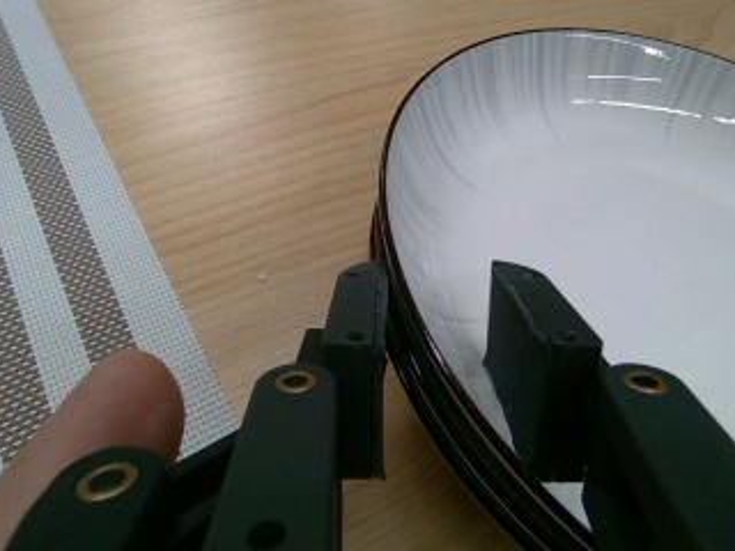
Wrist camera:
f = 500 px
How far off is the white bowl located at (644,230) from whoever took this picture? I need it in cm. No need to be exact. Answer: 16
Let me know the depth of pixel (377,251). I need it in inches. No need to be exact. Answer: 4
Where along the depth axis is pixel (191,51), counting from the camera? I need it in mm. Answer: 215
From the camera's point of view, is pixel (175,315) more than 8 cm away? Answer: yes
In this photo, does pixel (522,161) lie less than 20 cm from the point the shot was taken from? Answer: yes
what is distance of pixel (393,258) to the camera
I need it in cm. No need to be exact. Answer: 10
